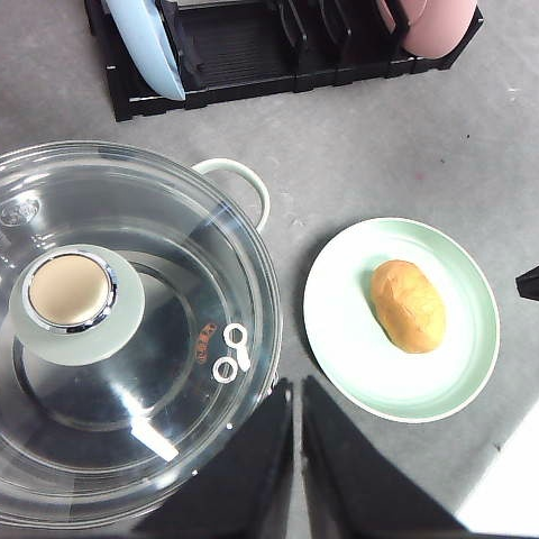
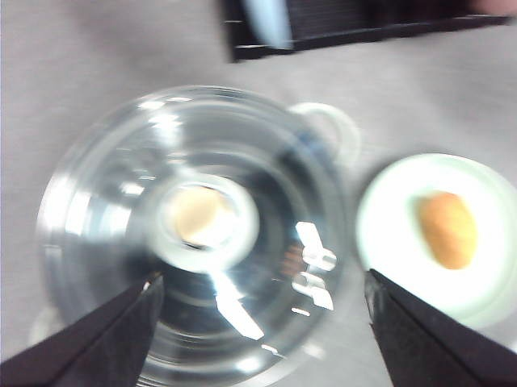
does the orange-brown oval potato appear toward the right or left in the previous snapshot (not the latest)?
right
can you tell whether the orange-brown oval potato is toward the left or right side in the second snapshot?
right
